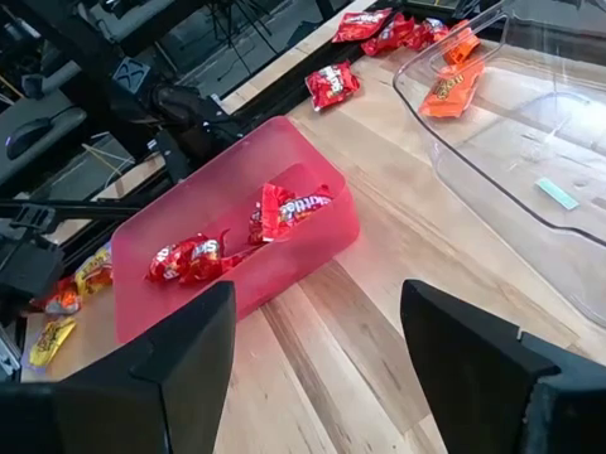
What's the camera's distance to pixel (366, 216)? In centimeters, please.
Maybe 41.9cm.
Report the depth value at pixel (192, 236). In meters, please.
Estimated at 0.524m.
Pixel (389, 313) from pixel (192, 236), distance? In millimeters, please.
My estimate is 288mm.
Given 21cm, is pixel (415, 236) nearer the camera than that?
No.
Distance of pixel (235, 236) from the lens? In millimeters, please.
That's 487mm.
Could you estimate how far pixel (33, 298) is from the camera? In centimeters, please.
Depth: 43.0cm.
